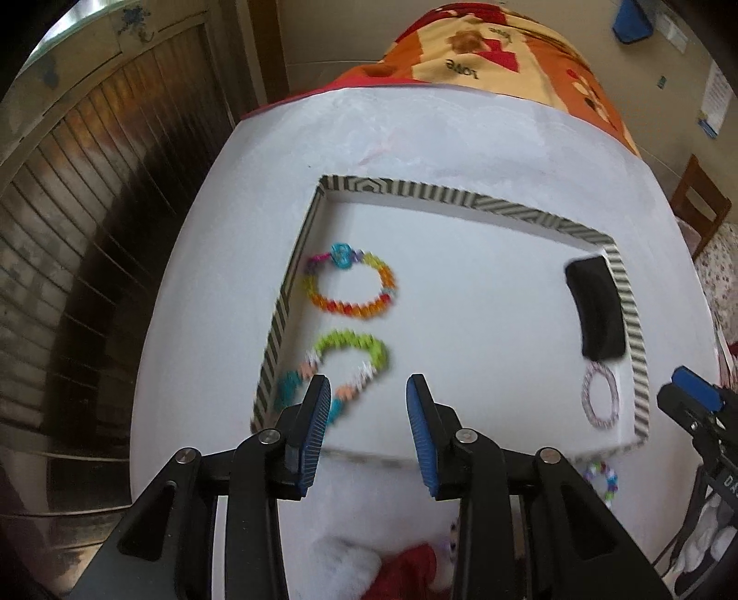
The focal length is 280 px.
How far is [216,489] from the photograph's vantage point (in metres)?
0.06

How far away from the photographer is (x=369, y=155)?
0.29 meters

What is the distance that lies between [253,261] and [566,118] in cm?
47.9

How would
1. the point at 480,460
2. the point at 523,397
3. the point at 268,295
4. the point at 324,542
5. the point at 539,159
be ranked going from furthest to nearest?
the point at 539,159 → the point at 268,295 → the point at 523,397 → the point at 324,542 → the point at 480,460

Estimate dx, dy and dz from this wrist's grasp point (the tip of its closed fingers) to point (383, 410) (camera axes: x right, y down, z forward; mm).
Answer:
(10, 37, 63)

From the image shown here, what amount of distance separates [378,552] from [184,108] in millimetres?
601

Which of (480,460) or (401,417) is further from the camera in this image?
(401,417)

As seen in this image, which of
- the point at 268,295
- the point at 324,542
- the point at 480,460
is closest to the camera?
the point at 480,460

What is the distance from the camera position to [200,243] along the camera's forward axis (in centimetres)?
24.7

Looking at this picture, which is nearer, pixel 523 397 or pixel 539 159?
pixel 523 397

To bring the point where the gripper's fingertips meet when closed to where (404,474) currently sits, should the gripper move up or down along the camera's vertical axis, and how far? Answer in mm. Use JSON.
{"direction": "down", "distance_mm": 81}

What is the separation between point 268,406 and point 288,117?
13.62 inches

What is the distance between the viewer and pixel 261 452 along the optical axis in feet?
0.22

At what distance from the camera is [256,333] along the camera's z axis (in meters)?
0.21

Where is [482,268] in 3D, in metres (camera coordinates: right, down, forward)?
(0.103, -0.038, 0.243)

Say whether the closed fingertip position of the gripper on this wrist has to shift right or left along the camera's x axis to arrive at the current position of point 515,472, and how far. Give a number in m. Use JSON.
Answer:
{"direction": "right", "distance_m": 0.042}

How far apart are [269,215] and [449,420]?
0.25 metres

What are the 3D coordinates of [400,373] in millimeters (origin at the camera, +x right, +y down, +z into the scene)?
(23, 46, 204)

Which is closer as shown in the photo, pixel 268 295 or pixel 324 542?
pixel 324 542

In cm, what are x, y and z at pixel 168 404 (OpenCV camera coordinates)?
(-16.9, 7.9, 18.5)

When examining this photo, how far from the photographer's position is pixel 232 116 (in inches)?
16.80

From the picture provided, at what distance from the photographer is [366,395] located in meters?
0.20

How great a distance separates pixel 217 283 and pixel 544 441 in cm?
31.3

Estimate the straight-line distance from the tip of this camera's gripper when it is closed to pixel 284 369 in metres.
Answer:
0.09

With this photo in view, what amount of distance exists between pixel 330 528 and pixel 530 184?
0.41 m

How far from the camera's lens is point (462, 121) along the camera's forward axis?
28.9 cm

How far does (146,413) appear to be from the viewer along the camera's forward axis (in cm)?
17.9
